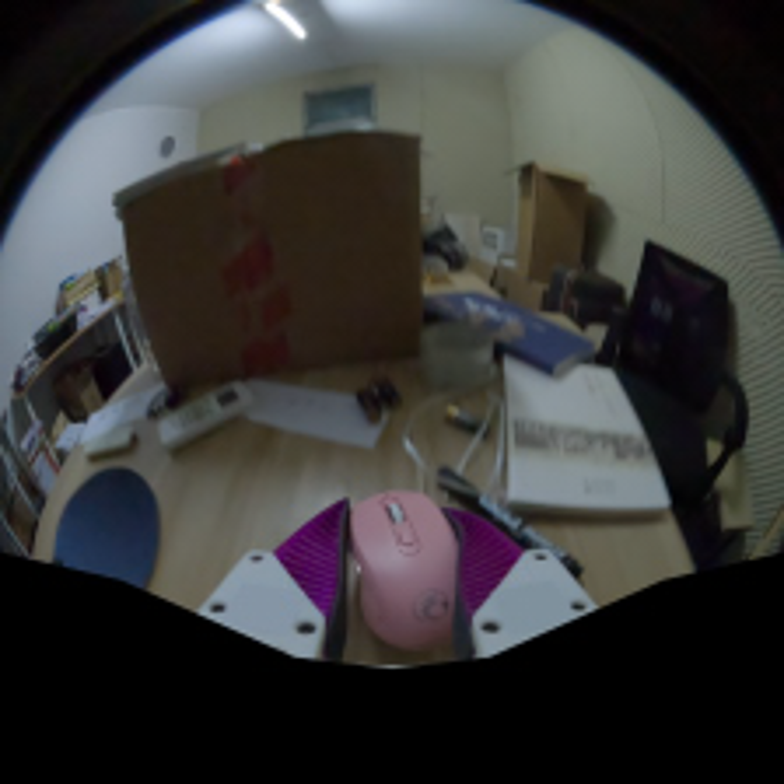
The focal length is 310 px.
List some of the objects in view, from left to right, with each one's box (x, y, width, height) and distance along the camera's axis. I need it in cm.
cardboard box: [116, 133, 308, 255]; 32.4 cm
white remote control: [158, 382, 94, 70]; 31.0 cm
white paper sheet: [245, 382, 143, 66]; 33.3 cm
clear plastic container: [420, 322, 74, 70]; 34.7 cm
blue book: [424, 294, 171, 84]; 43.5 cm
black pen: [438, 466, 146, 112]; 19.7 cm
small black object: [444, 406, 39, 28]; 31.0 cm
cardboard box: [494, 266, 52, 46]; 205.5 cm
white book: [504, 357, 168, 157]; 25.8 cm
cardboard box: [518, 164, 70, 120]; 140.5 cm

